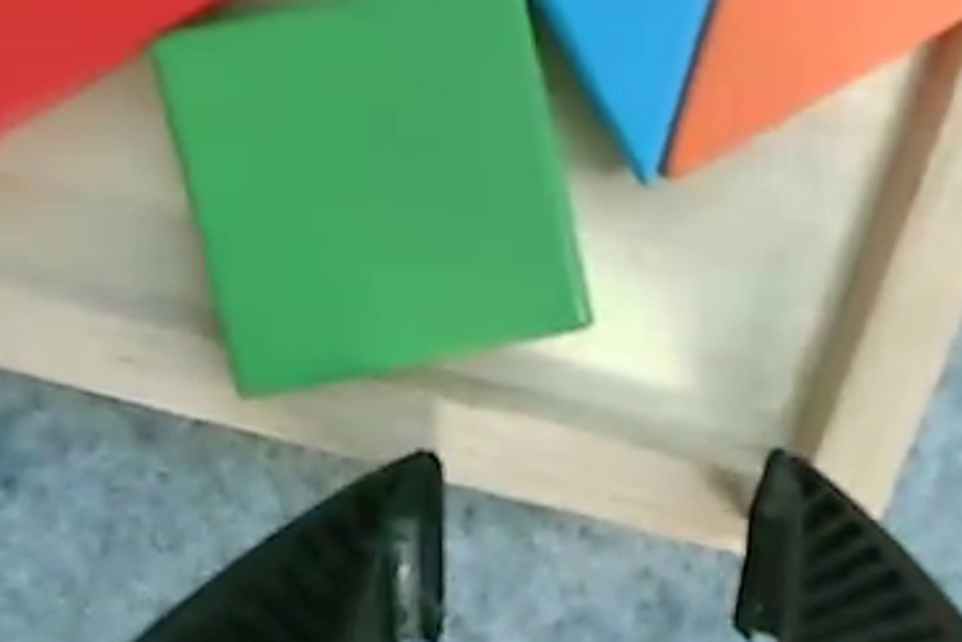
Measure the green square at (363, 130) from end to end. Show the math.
Real span: about 3.6 cm
Endpoints: (335, 0), (415, 365)
Apparent span = sqrt((415 - 335)^2 + (365 - 0)^2) = 374 px
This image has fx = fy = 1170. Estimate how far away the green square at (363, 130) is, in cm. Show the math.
Distance = focal length * real span / apparent span = 1170 * 3.6 / 374 = 11.3 cm
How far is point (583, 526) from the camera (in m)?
0.135
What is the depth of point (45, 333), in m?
0.122
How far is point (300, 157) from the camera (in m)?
0.112
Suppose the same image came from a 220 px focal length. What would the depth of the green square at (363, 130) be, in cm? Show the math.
Distance = focal length * real span / apparent span = 220 * 3.6 / 374 = 2.1 cm
